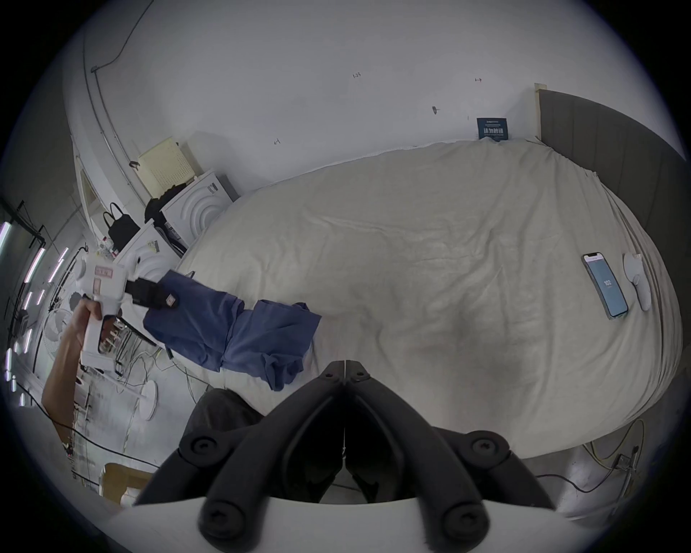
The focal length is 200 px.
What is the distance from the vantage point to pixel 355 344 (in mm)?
307

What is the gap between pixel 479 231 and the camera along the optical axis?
1.172 feet

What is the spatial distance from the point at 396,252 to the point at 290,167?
1.21 metres

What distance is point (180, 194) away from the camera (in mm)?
1030

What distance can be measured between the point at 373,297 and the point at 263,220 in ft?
2.11

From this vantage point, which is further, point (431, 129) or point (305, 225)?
point (431, 129)

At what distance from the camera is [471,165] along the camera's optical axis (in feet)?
1.77

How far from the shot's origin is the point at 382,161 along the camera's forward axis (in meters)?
0.80

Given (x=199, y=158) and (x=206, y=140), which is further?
(x=199, y=158)

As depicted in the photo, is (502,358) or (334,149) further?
(334,149)

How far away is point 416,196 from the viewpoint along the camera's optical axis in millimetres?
513

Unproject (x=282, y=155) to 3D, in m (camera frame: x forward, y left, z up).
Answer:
(1.189, 0.430, 0.827)

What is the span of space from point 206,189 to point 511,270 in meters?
1.76

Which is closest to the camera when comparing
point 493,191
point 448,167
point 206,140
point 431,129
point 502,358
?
point 502,358

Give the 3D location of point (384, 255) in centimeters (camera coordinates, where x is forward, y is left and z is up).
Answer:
(40.8, -8.0, 4.4)

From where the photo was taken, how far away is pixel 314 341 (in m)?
0.34

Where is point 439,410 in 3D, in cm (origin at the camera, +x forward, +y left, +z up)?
(20.2, -11.8, -16.7)

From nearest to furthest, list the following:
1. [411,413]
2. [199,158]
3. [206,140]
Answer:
[411,413]
[206,140]
[199,158]

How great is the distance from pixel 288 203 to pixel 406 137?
73.8 centimetres

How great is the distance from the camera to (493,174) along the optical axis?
1.526 feet

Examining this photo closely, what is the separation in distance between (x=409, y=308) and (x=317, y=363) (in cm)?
17.3

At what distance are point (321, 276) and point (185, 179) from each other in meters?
1.71

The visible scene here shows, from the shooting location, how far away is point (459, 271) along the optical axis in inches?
12.60
